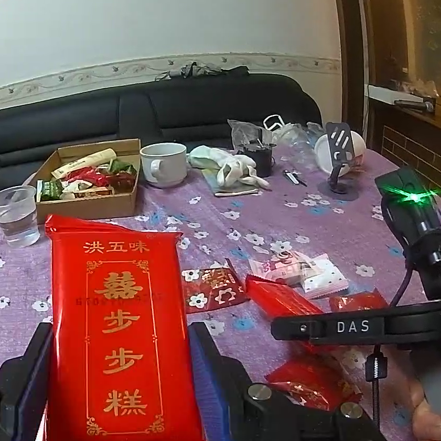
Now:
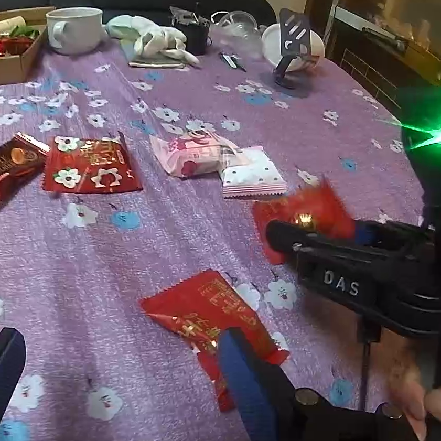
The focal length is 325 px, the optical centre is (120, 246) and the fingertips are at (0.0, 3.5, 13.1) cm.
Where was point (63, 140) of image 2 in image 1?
[187, 273]
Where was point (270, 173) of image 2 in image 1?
[336, 275]
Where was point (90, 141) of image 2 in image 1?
[207, 271]
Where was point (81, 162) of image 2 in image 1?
[205, 287]
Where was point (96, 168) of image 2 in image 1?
[217, 290]
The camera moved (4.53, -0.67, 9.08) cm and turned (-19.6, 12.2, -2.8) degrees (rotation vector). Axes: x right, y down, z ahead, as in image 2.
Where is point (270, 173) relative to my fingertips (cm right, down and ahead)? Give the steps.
In image 1: (336, 275)
Lens distortion: too large to triangulate
Depth by eye ≈ 23.1 cm
Right of the camera ≈ 11.9 cm
Down from the camera ≈ -5.8 cm
Offset = (right, down, depth) − fingertips = (11.9, -5.8, 23.1) − (0.0, 3.5, 13.1) = (11.9, -9.3, 10.0) cm
If I closed now, would that point be between the fingertips? no
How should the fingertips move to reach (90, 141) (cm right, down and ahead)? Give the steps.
In image 1: (207, 271)
Lens distortion: too large to triangulate
Depth by eye ≈ 24.4 cm
Right of the camera ≈ -2.3 cm
Down from the camera ≈ -8.2 cm
Offset = (right, down, depth) − fingertips = (-2.3, -8.2, 24.4) − (0.0, 3.5, 13.1) = (-2.3, -11.7, 11.3) cm
If I closed now, would that point be between the fingertips? no
